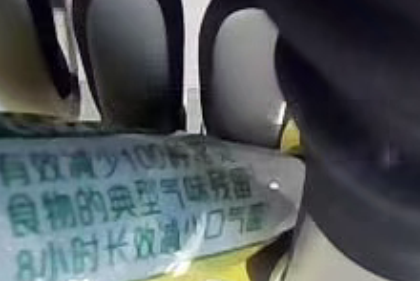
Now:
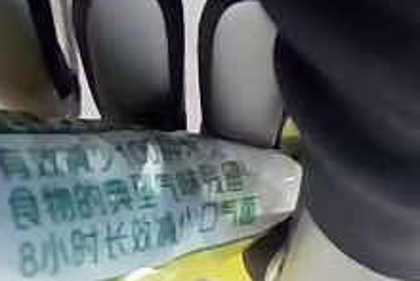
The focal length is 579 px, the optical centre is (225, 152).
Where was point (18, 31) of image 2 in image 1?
on the gripper
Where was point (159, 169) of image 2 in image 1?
moved
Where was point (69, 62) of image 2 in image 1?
on the gripper
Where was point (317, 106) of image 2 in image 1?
on the gripper
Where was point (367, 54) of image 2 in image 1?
on the gripper
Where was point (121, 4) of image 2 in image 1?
moved
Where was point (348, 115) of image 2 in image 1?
on the gripper
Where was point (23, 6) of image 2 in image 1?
on the gripper
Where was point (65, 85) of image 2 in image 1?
on the gripper
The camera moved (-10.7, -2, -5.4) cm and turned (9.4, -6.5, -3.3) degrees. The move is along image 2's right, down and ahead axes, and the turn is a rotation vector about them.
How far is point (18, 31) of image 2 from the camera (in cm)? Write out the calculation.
Match in image 1: it moves with the camera, so can't triangulate
Depth ≈ 9.6 cm
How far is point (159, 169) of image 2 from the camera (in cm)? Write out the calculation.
Match in image 1: it moved, so can't triangulate
Depth ≈ 8.6 cm
